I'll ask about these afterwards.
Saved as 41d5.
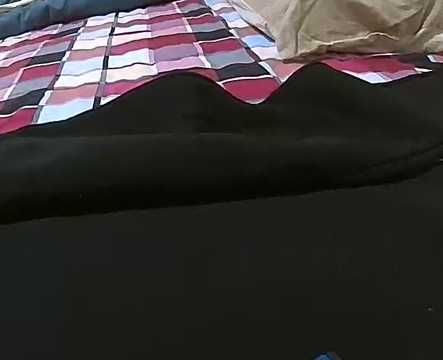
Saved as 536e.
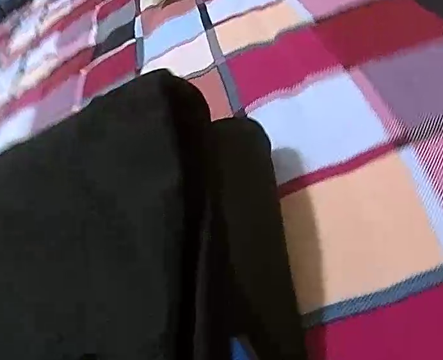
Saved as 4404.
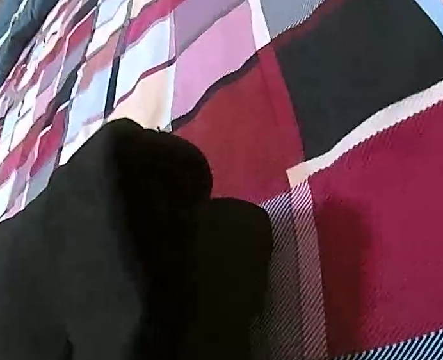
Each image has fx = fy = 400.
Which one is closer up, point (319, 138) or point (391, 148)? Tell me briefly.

Point (391, 148) is nearer.

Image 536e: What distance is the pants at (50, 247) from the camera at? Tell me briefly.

Roughly 14.0 cm from the viewpoint.

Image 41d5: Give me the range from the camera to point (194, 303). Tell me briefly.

Somewhere near 18.7 cm.

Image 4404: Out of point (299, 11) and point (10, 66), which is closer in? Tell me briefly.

Point (299, 11).

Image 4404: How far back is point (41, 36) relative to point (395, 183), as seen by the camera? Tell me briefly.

By about 60.3 cm.

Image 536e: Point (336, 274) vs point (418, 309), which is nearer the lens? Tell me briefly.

Point (418, 309), I think.

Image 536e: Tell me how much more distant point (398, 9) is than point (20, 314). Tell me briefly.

By about 8.2 cm.

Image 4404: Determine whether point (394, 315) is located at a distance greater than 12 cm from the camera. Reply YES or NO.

NO

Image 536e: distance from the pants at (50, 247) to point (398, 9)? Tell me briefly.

Around 23.4 cm.

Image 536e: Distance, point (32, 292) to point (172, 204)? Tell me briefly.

It's about 6.6 cm.

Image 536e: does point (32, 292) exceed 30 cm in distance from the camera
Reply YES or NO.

NO

